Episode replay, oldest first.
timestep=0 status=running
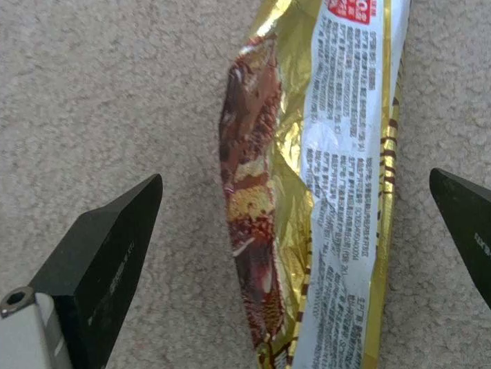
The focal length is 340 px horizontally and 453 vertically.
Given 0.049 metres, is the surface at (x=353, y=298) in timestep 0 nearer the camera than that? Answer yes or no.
No.
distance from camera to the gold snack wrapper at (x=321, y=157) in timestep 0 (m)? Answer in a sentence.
The distance from the camera to the gold snack wrapper at (x=321, y=157) in timestep 0 is 0.13 metres.
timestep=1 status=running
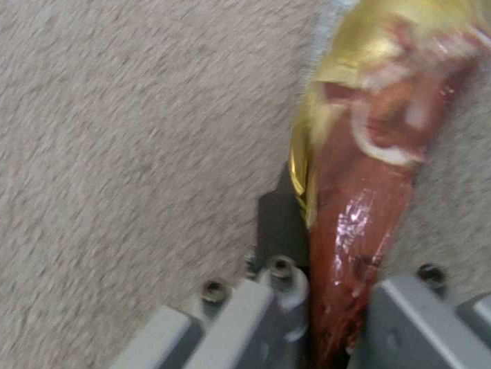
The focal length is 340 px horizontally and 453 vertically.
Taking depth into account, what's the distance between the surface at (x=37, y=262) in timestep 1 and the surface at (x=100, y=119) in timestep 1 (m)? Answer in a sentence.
The Euclidean distance from the surface at (x=37, y=262) in timestep 1 to the surface at (x=100, y=119) in timestep 1 measures 0.05 metres.
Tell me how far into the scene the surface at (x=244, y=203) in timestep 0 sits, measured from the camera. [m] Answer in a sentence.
The distance from the camera to the surface at (x=244, y=203) in timestep 0 is 0.12 metres.
